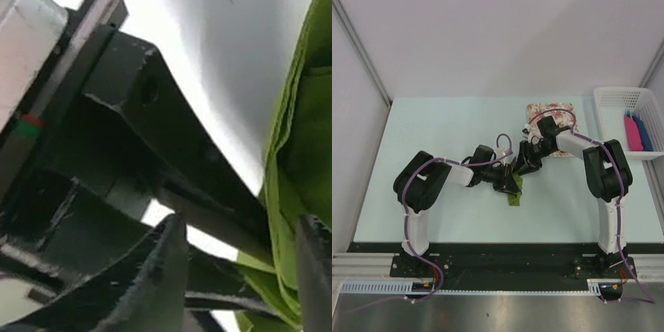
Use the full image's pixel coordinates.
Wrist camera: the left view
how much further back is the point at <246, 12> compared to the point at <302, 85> around 31 mm
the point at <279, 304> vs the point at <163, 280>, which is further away the point at <279, 304>
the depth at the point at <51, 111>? around 149 mm
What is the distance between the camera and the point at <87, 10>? around 160 mm
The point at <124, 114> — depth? around 149 mm
